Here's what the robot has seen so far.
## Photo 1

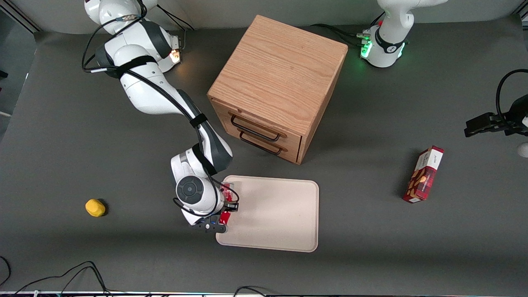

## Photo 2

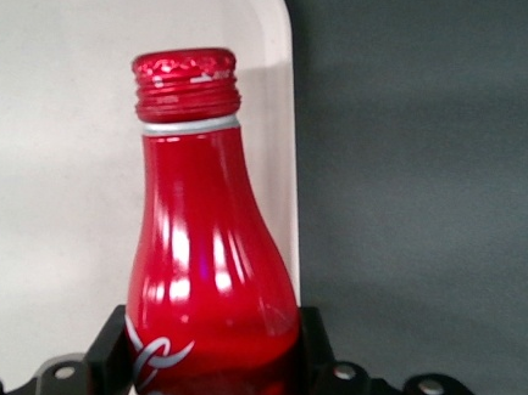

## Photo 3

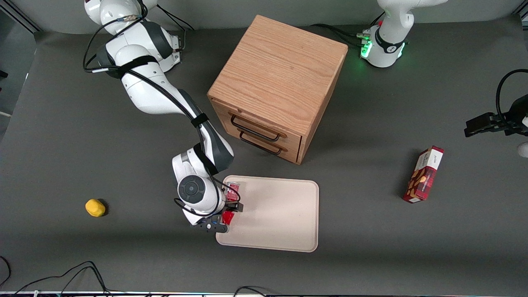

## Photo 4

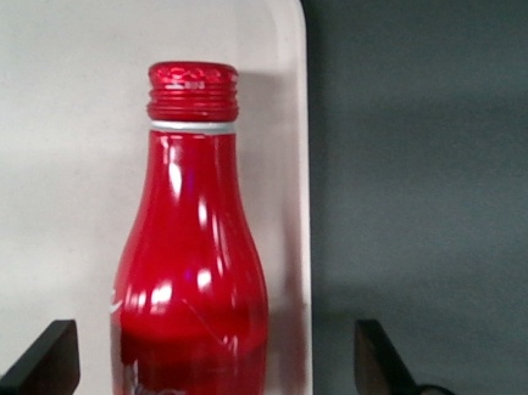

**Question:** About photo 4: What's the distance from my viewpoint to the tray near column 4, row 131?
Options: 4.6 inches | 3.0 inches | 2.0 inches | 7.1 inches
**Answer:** 7.1 inches

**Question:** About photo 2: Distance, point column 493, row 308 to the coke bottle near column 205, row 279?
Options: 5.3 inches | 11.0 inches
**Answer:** 5.3 inches

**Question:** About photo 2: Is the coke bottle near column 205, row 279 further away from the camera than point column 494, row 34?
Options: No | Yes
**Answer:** No

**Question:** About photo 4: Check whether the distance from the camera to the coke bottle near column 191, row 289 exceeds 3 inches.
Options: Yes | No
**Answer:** Yes

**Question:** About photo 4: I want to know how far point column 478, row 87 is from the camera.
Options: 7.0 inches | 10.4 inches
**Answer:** 7.0 inches

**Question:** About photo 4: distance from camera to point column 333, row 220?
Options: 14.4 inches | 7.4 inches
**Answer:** 7.4 inches

